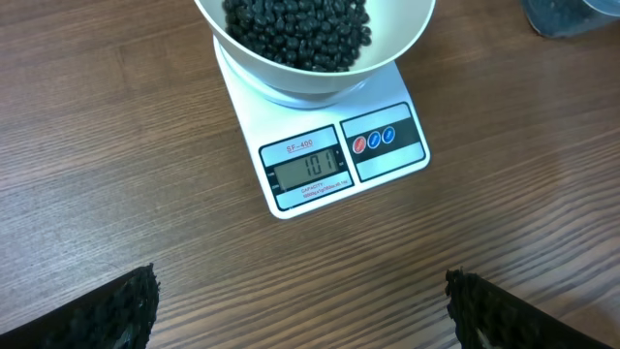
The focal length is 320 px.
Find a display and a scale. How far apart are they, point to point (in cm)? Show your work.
Display: at (311, 168), depth ≈ 26.2 cm
Scale: at (336, 143), depth ≈ 26.8 cm
Difference in the image plane ≈ 3.0 cm
Depth difference = 26.8 - 26.2 = 0.6 cm
Straight-line distance = √(difference in the image plane² + depth difference²) = √(3.0² + 0.6²) = 3.1 cm
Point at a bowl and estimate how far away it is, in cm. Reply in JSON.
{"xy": [399, 18], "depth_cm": 24.4}
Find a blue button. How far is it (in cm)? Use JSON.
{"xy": [388, 132], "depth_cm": 27.7}
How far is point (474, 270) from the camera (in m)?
0.29
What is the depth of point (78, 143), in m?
0.25
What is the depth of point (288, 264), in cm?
26.2
